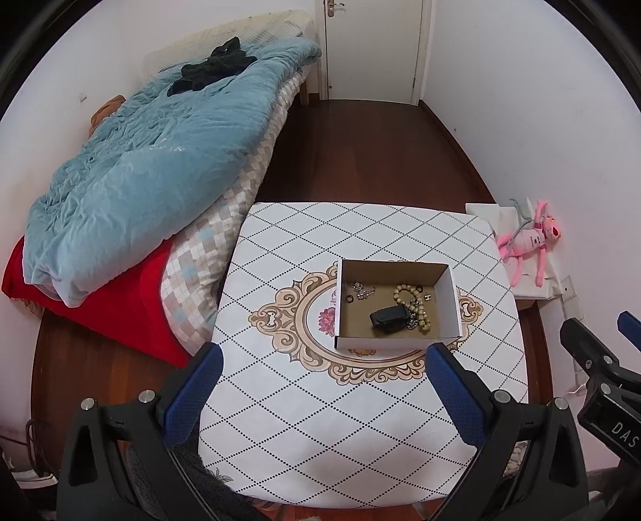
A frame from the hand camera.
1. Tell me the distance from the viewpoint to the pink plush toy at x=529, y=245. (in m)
From the viewpoint of this photo, the pink plush toy at x=529, y=245 is 0.667 metres away.
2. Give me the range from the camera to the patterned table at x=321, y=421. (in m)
Along the camera's viewing axis, the patterned table at x=321, y=421 is 0.306 metres out.
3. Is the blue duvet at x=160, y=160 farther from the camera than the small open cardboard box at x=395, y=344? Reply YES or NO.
YES
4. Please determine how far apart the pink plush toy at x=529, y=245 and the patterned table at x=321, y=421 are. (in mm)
A string stretched from the pink plush toy at x=529, y=245 to the patterned table at x=321, y=421 would measure 906 millimetres.
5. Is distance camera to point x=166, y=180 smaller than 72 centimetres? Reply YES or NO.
YES
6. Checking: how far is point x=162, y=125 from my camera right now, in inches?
Point x=162, y=125 appears at a camera distance of 25.7 inches.
